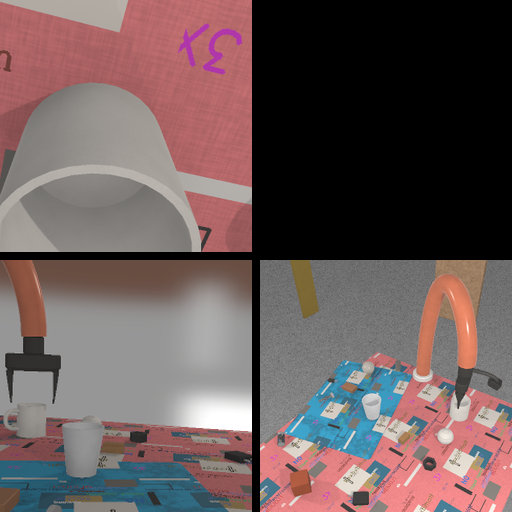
The actual distance between the mug at [87, 205] and the spot at pixel [143, 190] is close to 1.2 inches.
The mug at [87, 205] appears at a camera distance of 8.2 inches.
The spot at pixel [97, 71] and the spot at pixel [51, 153] differ in depth, and the closer of them is the spot at pixel [51, 153].
Going straight from the spot at pixel [129, 154] to the spot at pixel [88, 85] covers 2.6 inches.
The spot at pixel [88, 85] lies at roughly 7.1 inches from the camera.
The spot at pixel [97, 71] and the spot at pixel [161, 51] are 1.2 inches apart.
The range from the camera to the spot at pixel [81, 181] is 7.9 inches.
The distance from the camera to the spot at pixel [143, 190] is 7.9 inches.
